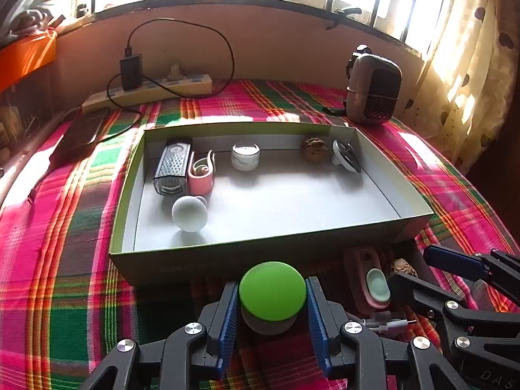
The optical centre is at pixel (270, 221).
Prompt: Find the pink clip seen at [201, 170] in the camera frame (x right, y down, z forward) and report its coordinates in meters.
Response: -0.059, -0.046, 0.186

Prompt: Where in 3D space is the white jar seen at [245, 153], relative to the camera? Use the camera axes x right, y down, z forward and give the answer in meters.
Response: -0.024, -0.065, 0.204

